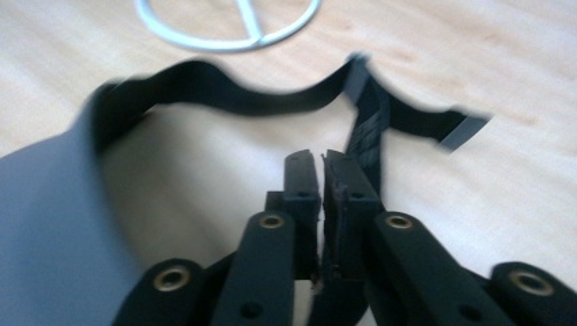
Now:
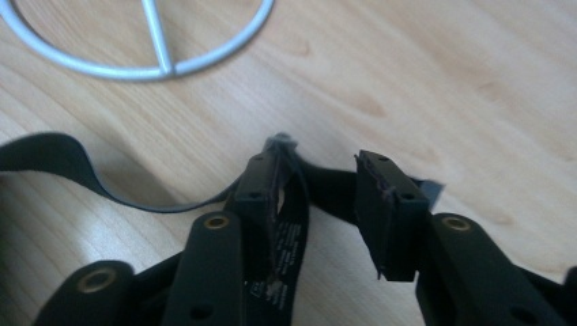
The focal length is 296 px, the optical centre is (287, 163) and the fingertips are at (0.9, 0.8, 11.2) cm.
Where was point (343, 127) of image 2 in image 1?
[383, 69]
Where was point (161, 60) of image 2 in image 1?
[251, 34]
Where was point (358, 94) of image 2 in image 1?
[390, 49]
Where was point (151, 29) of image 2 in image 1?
[244, 15]
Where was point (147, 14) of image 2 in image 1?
[239, 4]
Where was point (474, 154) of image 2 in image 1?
[490, 80]
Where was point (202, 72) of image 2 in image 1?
[277, 44]
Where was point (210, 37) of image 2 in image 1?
[279, 23]
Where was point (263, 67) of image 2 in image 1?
[318, 39]
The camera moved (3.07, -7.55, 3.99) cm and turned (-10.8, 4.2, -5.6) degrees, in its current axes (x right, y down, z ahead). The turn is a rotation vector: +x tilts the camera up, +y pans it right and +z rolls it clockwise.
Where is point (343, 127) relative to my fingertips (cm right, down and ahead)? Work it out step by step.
Match in image 1: (383, 69)
Lens distortion: small
Without the rotation = (383, 69) rotated by (10.8, -4.2, 5.6) degrees = (378, 16)
Disparity in y = 16 - 127 = -111 px
Pixels from centre = 16 - 163 = -147 px
Depth = (focal length · move down - pixels from centre · move ahead) / disparity = (296 · (-7.55) - (-147) · 3.99) / (-111) = (-2234.8 - (-586.53)) / (-111) = -1648.27 / (-111) = 14.8 cm
Right of the camera = (x - centre x) · depth / focal length = (343 - 287) · 14.8 / 296 = 2.8 cm
Down from the camera = (y - centre y) · depth / focal length = (127 - 163) · 14.8 / 296 = -1.8 cm
Offset = (right, down, depth) - fingertips = (2.8, -1.8, 14.8) - (0.9, 0.8, 11.2) = (1.9, -2.6, 3.6) cm
Between the fingers? no
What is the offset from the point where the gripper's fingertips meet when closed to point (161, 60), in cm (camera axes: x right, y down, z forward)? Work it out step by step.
Match in image 1: (251, 34)
Lens distortion: small
Without the rotation = (251, 34) rotated by (10.8, -4.2, 5.6) degrees = (241, -46)
Disparity in y = -46 - 60 = -106 px
Pixels from centre = -46 - 163 = -209 px
Depth = (focal length · move down - pixels from centre · move ahead) / disparity = (296 · (-7.55) - (-209) · 3.99) / (-106) = (-2234.8 - (-833.91)) / (-106) = -1400.89 / (-106) = 13.2 cm
Right of the camera = (x - centre x) · depth / focal length = (161 - 287) · 13.2 / 296 = -5.6 cm
Down from the camera = (y - centre y) · depth / focal length = (60 - 163) · 13.2 / 296 = -4.6 cm
Offset = (right, down, depth) - fingertips = (-5.6, -4.6, 13.2) - (0.9, 0.8, 11.2) = (-6.5, -5.4, 2.0) cm
Between the fingers? no
